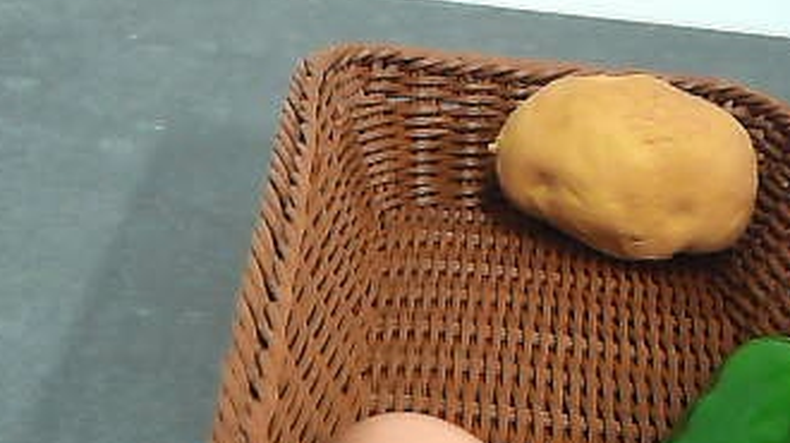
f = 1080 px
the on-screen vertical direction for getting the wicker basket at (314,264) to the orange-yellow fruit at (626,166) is up
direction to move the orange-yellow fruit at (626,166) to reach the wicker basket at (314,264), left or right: left
